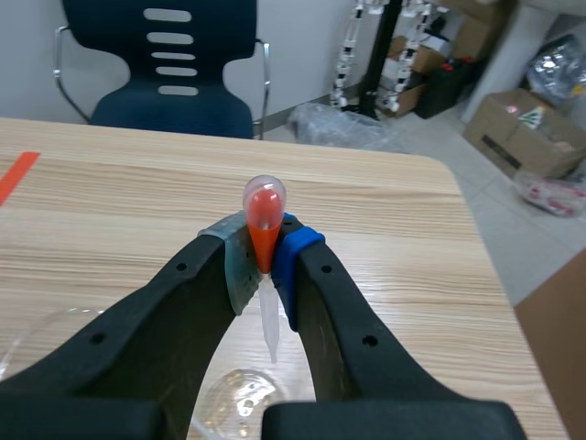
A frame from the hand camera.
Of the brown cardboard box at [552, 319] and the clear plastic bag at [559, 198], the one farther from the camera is the clear plastic bag.
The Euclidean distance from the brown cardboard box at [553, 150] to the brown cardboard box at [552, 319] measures 1218 mm.
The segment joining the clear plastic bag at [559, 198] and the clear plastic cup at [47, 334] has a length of 1926 mm.
